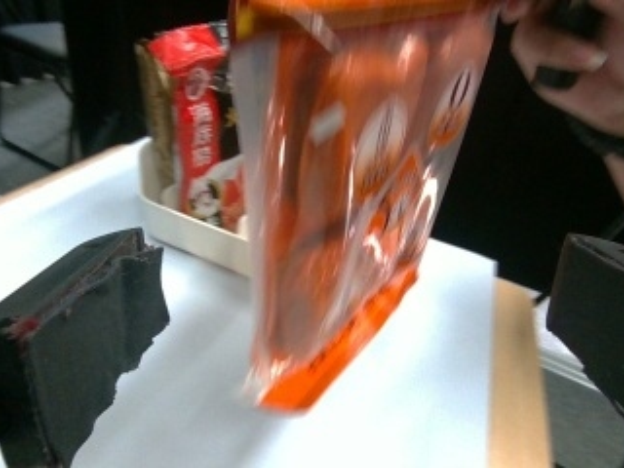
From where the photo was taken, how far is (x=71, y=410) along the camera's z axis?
0.204ft

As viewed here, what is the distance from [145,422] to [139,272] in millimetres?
242

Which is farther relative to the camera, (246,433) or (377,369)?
(377,369)

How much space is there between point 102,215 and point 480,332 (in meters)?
0.403

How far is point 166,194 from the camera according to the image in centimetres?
39.9

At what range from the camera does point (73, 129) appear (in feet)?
4.829

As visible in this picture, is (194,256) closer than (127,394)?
No

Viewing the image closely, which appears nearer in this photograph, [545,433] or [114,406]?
[114,406]

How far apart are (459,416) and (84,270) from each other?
329 millimetres

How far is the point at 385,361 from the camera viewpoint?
358mm

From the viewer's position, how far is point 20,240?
390 millimetres

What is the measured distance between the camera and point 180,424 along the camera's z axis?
280mm

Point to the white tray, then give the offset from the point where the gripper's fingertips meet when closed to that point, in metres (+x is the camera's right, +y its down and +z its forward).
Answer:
(190, 229), offset (-0.122, -0.012, 0.278)

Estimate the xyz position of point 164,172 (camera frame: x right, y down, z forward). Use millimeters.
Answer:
(-141, -59, 405)

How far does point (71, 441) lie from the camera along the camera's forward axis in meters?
0.062

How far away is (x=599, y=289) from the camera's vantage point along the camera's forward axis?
2.82 inches

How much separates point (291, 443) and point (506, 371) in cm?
22.7

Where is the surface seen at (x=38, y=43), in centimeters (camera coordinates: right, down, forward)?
(-92.2, -64.0, 140.9)
